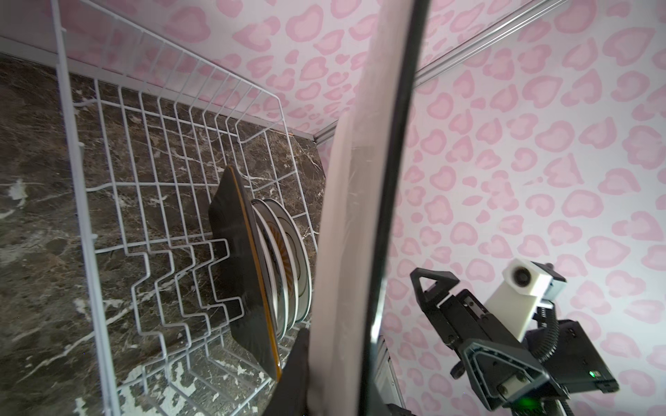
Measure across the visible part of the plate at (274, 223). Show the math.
Physical size ≈ 14.7 cm
Edge pixels: (265, 203), (298, 311)
Size in the image = √((298 − 265)² + (311 − 203)²) = 113 px
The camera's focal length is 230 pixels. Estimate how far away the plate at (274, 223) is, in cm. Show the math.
Distance from the camera = focal length × physical size / size in the image = 230 × 14.7 / 113 = 29.9 cm
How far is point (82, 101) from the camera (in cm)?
31.8
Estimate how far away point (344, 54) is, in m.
0.531
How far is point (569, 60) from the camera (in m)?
0.563
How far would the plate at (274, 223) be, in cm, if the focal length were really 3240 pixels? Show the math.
Distance from the camera = focal length × physical size / size in the image = 3240 × 14.7 / 113 = 421.5 cm
